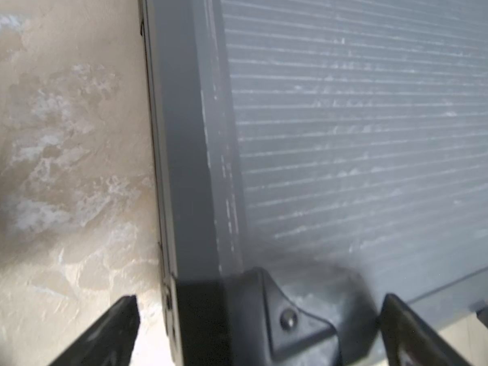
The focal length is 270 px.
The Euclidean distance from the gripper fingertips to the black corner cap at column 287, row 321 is 0.9 in.
